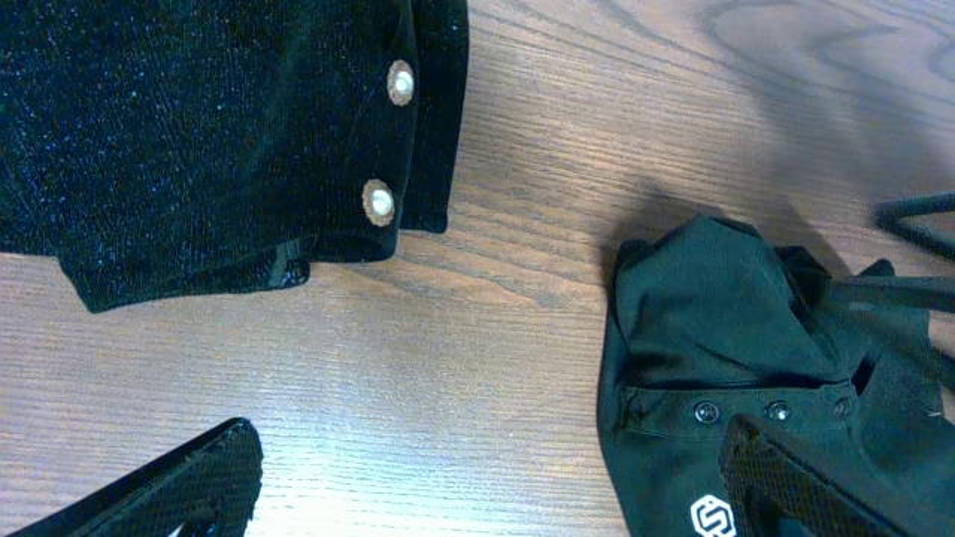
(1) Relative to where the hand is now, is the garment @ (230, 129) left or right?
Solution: left
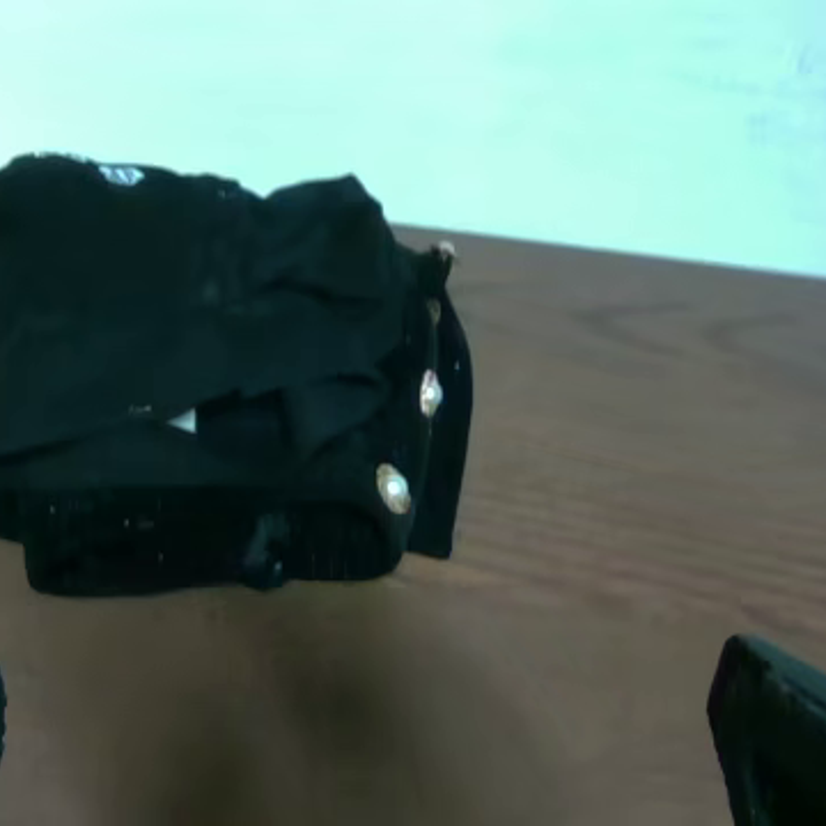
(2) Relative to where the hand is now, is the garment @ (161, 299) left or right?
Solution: left
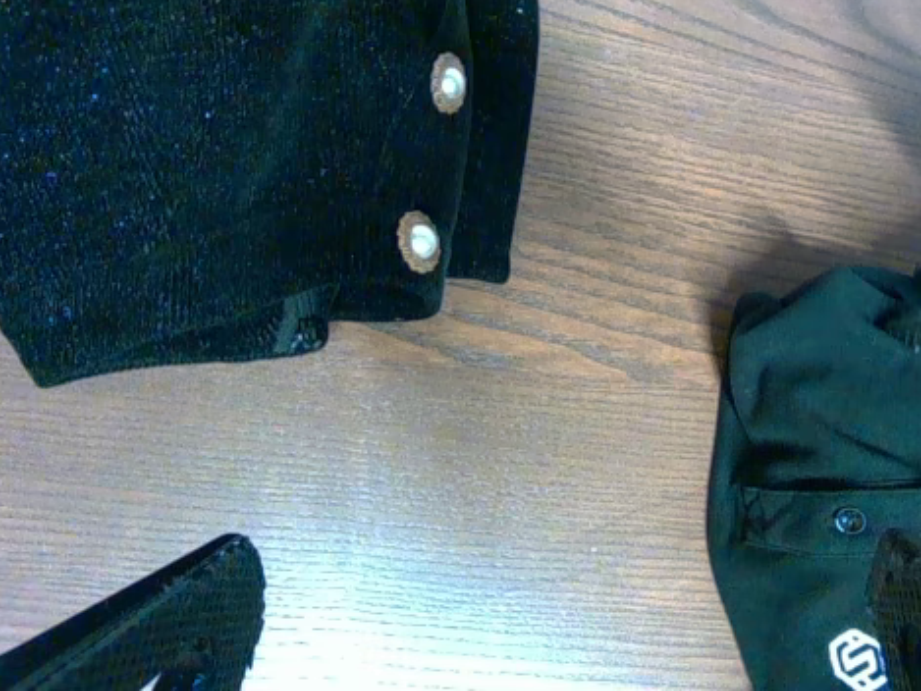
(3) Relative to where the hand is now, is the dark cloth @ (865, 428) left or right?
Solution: right
